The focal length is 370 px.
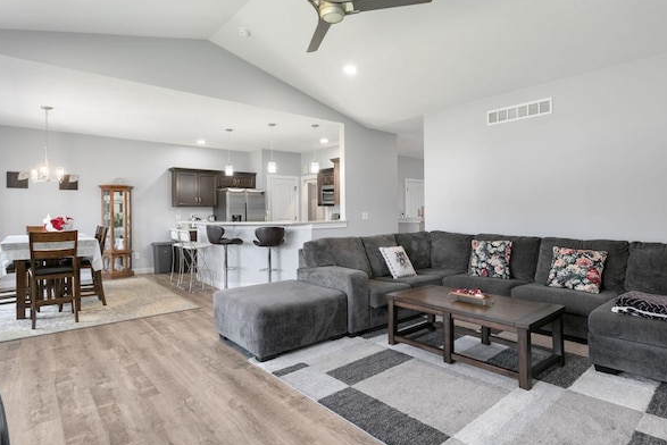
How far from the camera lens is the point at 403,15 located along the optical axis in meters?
3.65

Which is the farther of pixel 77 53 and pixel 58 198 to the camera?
pixel 58 198

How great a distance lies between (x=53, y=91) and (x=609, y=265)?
6331 millimetres

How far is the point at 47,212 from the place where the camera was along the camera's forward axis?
6.55 meters

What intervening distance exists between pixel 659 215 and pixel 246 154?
773 centimetres

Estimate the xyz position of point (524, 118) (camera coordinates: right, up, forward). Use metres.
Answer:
(2.30, 1.25, 4.44)

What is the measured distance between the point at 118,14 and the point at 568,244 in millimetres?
5016

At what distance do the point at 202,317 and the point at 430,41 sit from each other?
12.9ft

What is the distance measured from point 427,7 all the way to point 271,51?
2099mm

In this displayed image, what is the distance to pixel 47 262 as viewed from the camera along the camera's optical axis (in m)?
4.52

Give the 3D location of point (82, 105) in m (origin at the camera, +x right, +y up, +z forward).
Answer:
(-3.40, 1.59, 5.06)

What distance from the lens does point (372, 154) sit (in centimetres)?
655

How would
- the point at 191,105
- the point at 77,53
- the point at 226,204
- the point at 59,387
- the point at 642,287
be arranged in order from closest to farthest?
the point at 59,387
the point at 642,287
the point at 77,53
the point at 191,105
the point at 226,204

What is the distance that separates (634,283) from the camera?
3171 millimetres

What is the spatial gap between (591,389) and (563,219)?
2.29 meters

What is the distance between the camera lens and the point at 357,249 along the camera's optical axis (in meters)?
4.19

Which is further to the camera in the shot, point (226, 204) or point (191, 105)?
point (226, 204)

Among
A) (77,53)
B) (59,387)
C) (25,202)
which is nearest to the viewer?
(59,387)

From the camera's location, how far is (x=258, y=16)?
413 centimetres

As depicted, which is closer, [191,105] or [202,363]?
[202,363]

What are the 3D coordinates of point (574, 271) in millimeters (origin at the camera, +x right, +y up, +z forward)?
(2208, -452, 3384)

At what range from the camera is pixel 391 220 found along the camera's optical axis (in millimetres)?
6844

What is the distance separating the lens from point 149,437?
1.98 m
